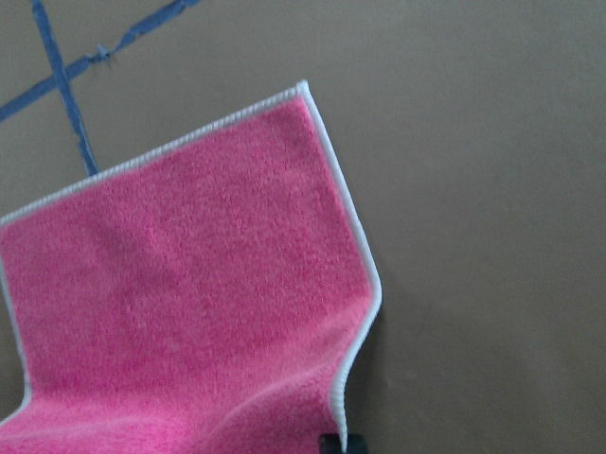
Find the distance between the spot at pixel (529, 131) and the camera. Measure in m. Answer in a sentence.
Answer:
Relative to the camera, the spot at pixel (529, 131) sits at a depth of 0.228 m.
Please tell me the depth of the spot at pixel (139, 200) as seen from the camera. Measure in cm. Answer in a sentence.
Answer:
The range from the camera to the spot at pixel (139, 200) is 27.9 cm.
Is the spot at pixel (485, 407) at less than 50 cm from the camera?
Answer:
yes
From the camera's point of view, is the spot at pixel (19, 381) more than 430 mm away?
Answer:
no
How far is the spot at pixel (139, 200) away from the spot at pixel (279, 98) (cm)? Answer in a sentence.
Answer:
The real-world distance between the spot at pixel (139, 200) and the spot at pixel (279, 98) is approximately 11.0 cm.
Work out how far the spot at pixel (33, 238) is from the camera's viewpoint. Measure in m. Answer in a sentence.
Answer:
The spot at pixel (33, 238) lies at roughly 0.300 m from the camera.
